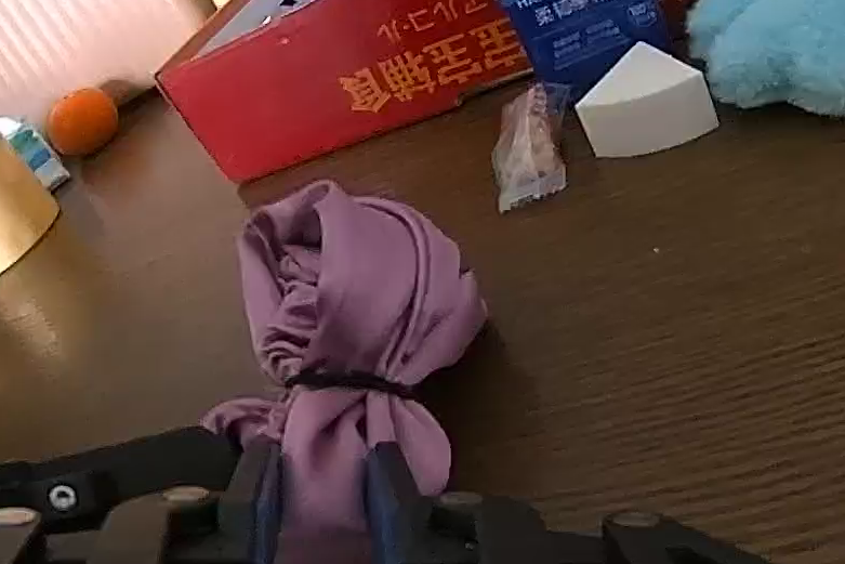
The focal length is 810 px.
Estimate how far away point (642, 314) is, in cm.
19.1
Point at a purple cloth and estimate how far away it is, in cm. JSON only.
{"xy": [364, 293], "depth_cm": 15.8}
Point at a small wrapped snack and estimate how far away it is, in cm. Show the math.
Pixel: (531, 153)
Edges: (495, 146), (562, 150)
Span in the image = √((562 − 495)² + (150 − 146)²) = 67 px
Physical span ≈ 2.3 cm
Distance from the camera = focal length × physical span / span in the image = 810 × 2.3 / 67 = 27.8 cm
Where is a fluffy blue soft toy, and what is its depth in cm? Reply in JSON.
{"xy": [813, 23], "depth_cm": 19.3}
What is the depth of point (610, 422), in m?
0.171
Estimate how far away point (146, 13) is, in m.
0.661
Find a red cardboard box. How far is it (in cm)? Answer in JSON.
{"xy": [385, 66], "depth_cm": 33.7}
